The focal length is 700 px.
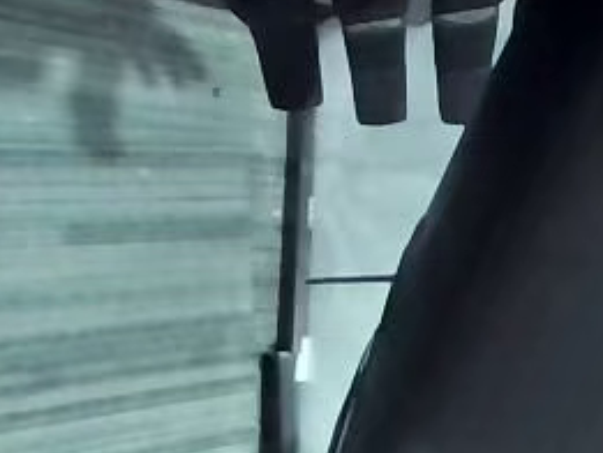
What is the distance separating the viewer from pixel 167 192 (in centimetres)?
76.3

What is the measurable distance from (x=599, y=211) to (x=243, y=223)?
74.8 cm

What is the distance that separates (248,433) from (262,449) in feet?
0.082

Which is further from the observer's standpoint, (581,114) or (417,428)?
(417,428)

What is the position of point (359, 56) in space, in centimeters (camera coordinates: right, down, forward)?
(1.3, -3.9, 15.8)

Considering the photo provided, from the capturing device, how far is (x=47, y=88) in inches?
28.30

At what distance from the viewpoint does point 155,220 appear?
758 millimetres

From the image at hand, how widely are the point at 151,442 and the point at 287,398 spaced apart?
0.142 meters

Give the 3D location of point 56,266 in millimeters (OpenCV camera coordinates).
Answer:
(-224, 34, 719)

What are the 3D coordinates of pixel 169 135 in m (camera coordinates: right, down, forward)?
(-0.136, -0.099, 0.766)

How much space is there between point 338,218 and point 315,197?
2.57 inches

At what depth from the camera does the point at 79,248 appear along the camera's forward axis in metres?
0.727

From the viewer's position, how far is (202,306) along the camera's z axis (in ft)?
2.545

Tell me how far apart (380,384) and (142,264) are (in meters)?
0.694

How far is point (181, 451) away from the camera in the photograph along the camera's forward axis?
2.499 ft

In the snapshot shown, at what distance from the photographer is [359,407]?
0.082 metres

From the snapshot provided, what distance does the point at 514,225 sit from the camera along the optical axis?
0.058 meters

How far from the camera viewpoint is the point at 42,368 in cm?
71.3

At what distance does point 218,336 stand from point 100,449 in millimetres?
144
